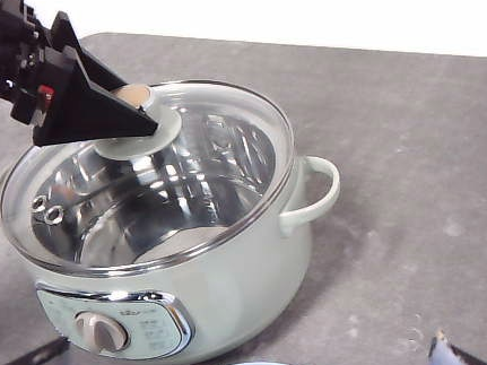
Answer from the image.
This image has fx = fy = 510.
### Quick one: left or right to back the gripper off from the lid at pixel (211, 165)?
right

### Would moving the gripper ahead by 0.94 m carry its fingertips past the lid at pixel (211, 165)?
yes

